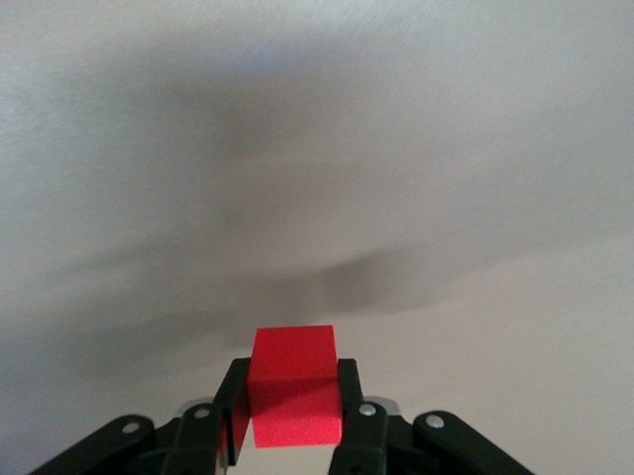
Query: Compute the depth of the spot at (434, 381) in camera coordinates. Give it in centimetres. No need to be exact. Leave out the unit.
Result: 26
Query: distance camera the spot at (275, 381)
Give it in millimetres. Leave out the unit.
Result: 143
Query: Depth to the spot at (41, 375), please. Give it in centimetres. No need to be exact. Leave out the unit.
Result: 24
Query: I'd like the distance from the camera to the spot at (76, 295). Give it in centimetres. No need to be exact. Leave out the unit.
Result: 21
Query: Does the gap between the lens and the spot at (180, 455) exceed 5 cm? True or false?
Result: true
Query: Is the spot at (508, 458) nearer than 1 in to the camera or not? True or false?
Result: false
